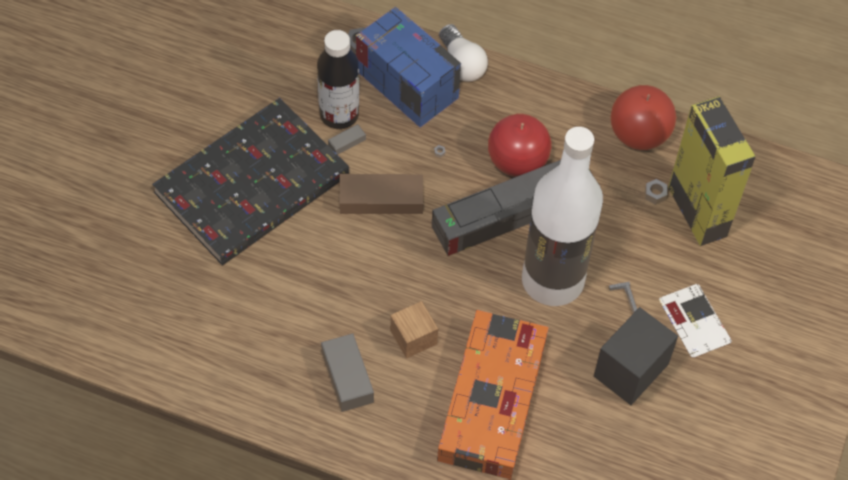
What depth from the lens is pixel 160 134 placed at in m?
2.127

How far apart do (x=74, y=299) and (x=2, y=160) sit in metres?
0.225

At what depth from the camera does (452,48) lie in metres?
2.161

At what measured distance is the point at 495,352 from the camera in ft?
6.370

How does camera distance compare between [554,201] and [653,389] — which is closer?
[554,201]

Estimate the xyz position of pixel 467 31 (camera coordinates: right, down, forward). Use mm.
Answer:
(85, -407, 3287)

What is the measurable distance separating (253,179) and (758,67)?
148.9 centimetres

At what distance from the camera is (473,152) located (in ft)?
6.975

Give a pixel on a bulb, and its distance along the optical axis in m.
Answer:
(464, 53), 2.144 m

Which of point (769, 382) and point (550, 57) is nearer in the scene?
point (769, 382)

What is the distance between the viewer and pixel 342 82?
80.82 inches

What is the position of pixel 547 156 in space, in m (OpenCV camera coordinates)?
(0.152, -0.103, 2.075)

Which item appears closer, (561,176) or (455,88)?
(561,176)

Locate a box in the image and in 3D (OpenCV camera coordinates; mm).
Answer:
(710,170), at (333, -81, 1958)

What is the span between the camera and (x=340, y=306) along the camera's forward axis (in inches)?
79.08

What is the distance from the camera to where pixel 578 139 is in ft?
5.829

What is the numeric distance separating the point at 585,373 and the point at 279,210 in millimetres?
420

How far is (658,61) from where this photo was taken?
128.44 inches

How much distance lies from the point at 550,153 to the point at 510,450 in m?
0.429
